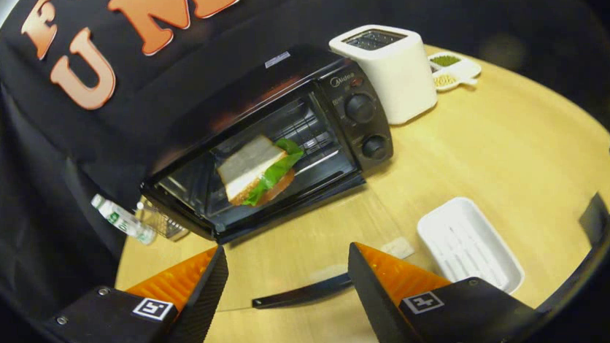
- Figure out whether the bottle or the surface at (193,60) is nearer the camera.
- The bottle
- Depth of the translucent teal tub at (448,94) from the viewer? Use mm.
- I can't see the translucent teal tub here.
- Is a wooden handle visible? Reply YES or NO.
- NO
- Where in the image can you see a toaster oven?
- (275,146)
